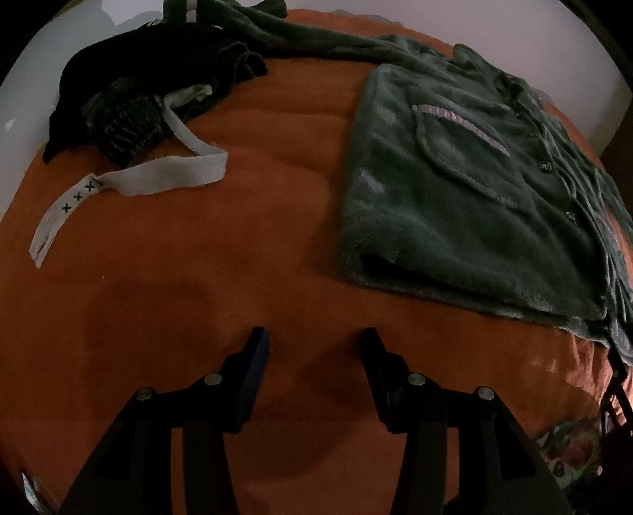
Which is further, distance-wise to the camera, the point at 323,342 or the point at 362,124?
the point at 362,124

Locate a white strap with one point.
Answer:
(131,178)

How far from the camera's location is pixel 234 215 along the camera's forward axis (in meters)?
0.155

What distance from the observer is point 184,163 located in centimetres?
14.9

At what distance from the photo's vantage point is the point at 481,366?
117mm

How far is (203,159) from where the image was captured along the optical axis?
152 millimetres

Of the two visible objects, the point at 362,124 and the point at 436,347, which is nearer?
the point at 436,347

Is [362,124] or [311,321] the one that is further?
[362,124]

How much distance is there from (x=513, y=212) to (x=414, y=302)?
130 millimetres

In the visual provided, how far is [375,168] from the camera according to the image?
16.3 centimetres

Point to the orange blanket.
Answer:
[237, 246]

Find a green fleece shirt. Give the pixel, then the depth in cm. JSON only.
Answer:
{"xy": [455, 206], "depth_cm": 15.3}

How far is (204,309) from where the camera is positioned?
132 millimetres

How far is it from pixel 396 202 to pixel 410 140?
0.068m

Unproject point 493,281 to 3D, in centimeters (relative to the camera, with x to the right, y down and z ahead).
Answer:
(11.5, 1.0, 12.7)

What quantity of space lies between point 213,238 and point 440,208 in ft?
0.512

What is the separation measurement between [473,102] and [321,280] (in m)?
0.334

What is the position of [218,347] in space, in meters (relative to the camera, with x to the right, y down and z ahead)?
(-0.054, 0.046, 0.125)

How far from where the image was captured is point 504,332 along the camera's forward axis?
12.6 centimetres

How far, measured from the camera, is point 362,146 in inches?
6.75
